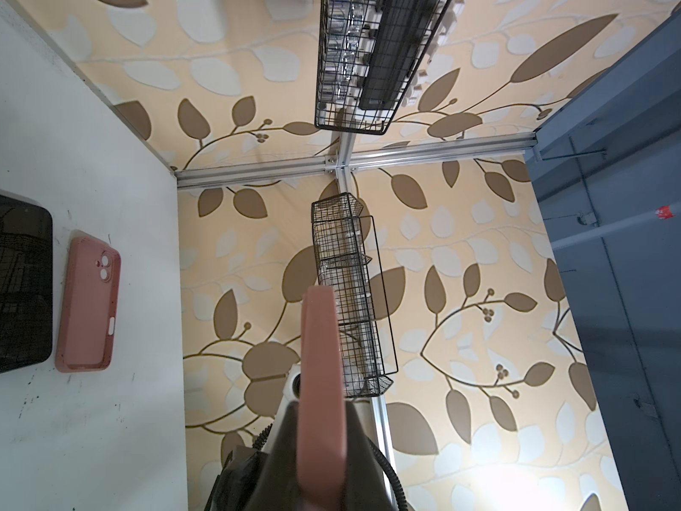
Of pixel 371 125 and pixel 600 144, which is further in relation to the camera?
pixel 600 144

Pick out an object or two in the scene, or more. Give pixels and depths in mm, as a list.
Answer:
- blue-cased phone [8,283]: 238 mm
- empty pink case [88,305]: 331 mm
- pink phone case [320,354]: 78 mm

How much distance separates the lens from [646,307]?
2.43 m

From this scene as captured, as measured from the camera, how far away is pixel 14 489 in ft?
0.75

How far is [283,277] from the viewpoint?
700mm

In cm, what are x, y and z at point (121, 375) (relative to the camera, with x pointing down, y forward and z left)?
(15.9, 38.2, 31.2)

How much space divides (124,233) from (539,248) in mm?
933

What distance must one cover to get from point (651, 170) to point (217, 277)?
3171 millimetres

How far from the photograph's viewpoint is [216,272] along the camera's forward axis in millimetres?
682

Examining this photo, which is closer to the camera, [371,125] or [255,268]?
[371,125]

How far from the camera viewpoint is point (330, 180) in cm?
76.5

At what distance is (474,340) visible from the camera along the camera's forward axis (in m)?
0.71

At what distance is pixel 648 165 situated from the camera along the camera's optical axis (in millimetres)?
2336

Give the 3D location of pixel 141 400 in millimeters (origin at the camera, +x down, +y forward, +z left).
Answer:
(209, 416, 308)

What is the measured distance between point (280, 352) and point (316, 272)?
19.9 cm

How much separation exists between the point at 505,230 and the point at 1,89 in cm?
93.9

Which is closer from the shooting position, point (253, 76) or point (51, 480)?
point (51, 480)

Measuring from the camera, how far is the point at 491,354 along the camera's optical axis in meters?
0.71
